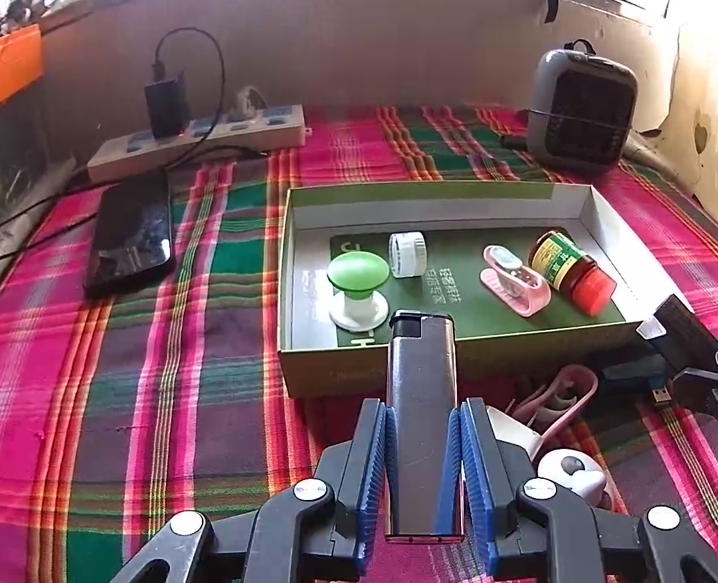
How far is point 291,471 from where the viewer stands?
0.170m

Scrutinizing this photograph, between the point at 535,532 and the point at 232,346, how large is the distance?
0.192 m

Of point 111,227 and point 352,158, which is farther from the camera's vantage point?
point 352,158

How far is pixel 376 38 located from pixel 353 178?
0.236 meters

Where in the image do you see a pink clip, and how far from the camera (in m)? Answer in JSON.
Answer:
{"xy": [513, 280], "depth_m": 0.227}

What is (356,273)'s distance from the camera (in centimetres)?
21.4

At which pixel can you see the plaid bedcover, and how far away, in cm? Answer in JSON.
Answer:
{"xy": [155, 386], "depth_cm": 20.2}

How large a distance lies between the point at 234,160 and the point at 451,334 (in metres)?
0.337

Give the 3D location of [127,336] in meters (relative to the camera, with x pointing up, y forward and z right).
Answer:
(-0.026, 0.228, -0.147)

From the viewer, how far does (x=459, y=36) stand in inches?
17.91

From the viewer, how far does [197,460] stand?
172 millimetres

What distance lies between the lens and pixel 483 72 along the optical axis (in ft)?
1.611

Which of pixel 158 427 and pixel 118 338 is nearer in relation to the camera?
pixel 158 427

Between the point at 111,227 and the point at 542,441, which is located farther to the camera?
the point at 111,227

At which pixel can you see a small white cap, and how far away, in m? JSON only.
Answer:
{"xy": [407, 253], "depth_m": 0.241}

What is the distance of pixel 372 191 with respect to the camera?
284 millimetres

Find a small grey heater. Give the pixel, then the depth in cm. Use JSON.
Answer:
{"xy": [583, 111], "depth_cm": 34.6}

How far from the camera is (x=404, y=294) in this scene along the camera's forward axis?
0.247m

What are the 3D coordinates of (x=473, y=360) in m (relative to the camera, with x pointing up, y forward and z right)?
(-0.033, 0.187, 0.054)

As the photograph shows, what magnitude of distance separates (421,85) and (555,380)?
0.454 metres

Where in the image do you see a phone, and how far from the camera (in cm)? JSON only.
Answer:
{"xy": [131, 244], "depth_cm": 28.0}

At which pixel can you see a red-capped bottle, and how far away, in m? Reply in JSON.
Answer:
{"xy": [573, 270], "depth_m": 0.225}

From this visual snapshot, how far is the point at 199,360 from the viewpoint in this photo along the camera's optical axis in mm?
218
